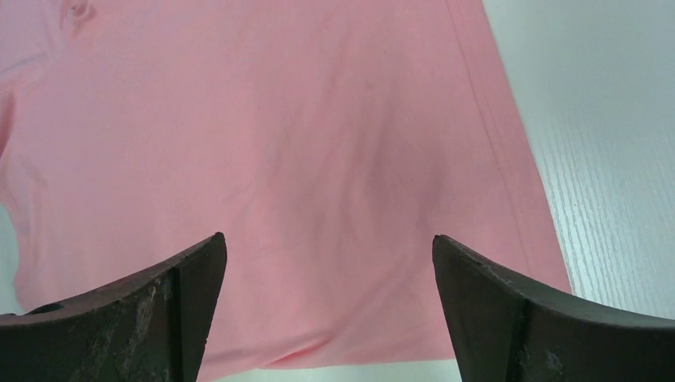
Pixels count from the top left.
Operator: Could you estimate how far the surface at (468, 153) is from the camera?
A: 25 centimetres B: 45 centimetres
Robot: A
Operator: distance from camera to the surface at (124, 324)?
A: 3 centimetres B: 12 centimetres C: 5 centimetres D: 8 centimetres
Robot: D
Operator: what's the real distance the surface at (510, 145) to the surface at (124, 324)
A: 36 centimetres B: 24 centimetres
Robot: B
Operator: Distance from camera to the surface at (204, 43) minus distance to the surface at (415, 64): what is it?
A: 7 centimetres B: 3 centimetres C: 16 centimetres
Robot: A
Operator: What depth does the camera see the surface at (510, 145) at?
A: 50 centimetres B: 24 centimetres
Robot: B
Operator: Given the surface at (454, 363) and the surface at (25, 282), return the one farther from the camera.
A: the surface at (25, 282) B: the surface at (454, 363)
Robot: A
Operator: Give me the direct distance from the surface at (454, 363) to the surface at (204, 43).
A: 17 centimetres B: 36 centimetres
Robot: B
